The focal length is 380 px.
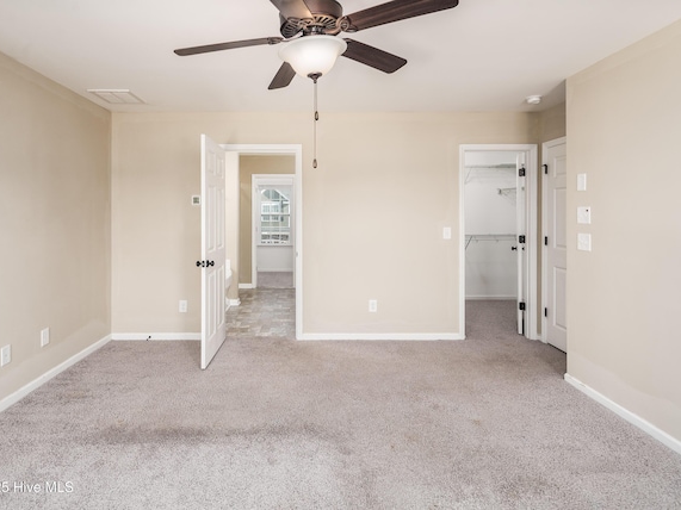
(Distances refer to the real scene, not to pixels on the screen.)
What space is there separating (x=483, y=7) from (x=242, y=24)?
4.17ft

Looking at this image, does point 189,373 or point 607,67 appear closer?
point 607,67

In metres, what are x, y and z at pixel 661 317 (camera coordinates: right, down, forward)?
(1.82, 0.35, 2.12)

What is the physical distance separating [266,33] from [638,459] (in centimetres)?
305

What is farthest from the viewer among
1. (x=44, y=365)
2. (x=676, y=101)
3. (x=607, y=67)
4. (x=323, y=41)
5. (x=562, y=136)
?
(x=562, y=136)

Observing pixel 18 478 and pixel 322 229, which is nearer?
pixel 18 478

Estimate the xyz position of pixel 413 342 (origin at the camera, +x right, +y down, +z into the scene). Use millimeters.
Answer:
(736, 884, 3827)

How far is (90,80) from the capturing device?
295 centimetres

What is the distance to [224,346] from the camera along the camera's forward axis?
3722 millimetres

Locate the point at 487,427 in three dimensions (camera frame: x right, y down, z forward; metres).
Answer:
(0.87, 1.02, 2.23)

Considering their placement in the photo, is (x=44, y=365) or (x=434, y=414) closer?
(x=434, y=414)

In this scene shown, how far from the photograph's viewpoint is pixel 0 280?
2.51m

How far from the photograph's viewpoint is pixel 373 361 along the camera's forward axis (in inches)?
130

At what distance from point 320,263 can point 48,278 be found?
7.34 ft

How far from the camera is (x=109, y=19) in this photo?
6.78 feet

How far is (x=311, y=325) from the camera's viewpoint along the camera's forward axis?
3.92m

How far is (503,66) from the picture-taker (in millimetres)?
2654

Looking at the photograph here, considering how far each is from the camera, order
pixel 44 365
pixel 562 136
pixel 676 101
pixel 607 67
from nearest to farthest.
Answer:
pixel 676 101 < pixel 607 67 < pixel 44 365 < pixel 562 136

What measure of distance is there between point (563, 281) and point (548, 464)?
2093 mm

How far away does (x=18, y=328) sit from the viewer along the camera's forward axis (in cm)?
266

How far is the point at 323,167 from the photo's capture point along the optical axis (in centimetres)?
384

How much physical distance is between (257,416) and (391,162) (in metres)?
2.64

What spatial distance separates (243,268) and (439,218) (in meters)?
4.43
